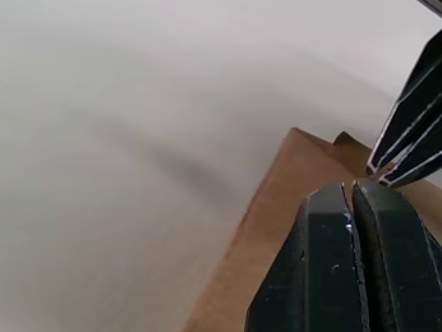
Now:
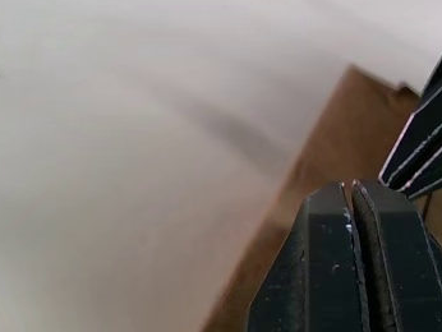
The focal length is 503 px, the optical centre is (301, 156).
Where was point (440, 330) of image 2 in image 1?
on the gripper
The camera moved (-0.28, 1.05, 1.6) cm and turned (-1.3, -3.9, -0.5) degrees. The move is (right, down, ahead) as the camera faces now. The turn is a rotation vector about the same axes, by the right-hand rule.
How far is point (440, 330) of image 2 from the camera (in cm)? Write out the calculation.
In image 1: it moves with the camera, so can't triangulate
Depth by eye ≈ 5.9 cm
